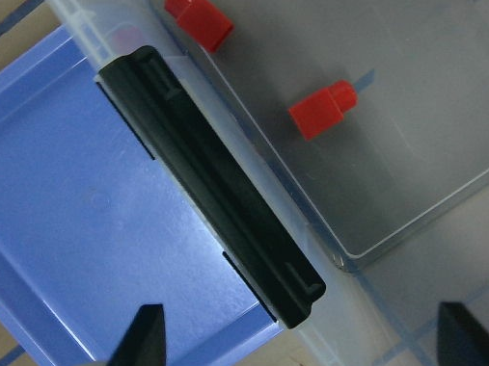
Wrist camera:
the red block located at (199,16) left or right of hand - left
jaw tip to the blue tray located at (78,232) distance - 33 cm
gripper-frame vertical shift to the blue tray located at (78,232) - 5 cm down
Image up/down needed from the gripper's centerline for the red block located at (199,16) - up
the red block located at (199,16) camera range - 37 cm
